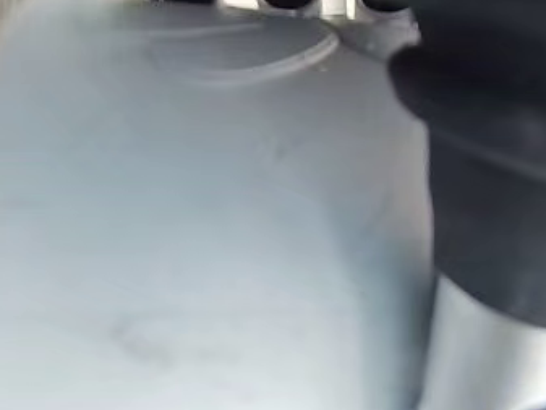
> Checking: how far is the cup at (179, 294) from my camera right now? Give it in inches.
Approx. 3.3 in
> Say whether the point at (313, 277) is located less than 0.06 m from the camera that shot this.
No
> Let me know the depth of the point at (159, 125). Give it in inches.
Approx. 3.4 in
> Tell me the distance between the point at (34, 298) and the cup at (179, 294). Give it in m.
Approx. 0.021 m
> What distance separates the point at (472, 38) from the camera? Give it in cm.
Approx. 4.9 cm
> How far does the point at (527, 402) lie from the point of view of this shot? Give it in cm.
Approx. 6.7 cm
